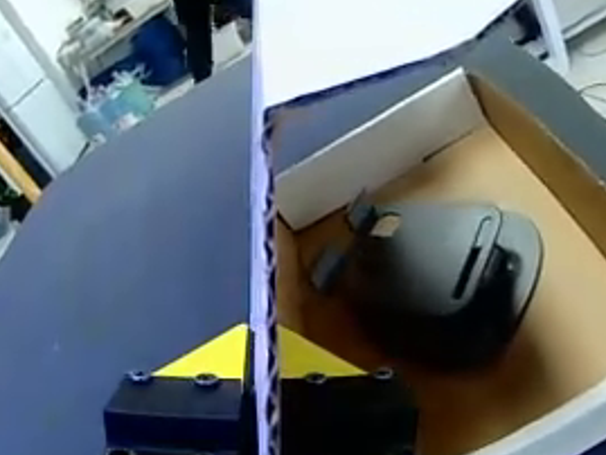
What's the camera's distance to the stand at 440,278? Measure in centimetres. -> It's 18.6 centimetres away.
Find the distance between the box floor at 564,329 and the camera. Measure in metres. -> Roughly 0.160 metres from the viewpoint.
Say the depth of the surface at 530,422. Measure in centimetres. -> I'd estimate 14.3 centimetres.
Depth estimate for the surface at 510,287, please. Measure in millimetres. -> That's 175 millimetres.
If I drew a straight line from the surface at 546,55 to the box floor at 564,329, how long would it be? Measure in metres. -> About 1.651 metres apart.
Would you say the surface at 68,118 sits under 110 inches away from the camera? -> no
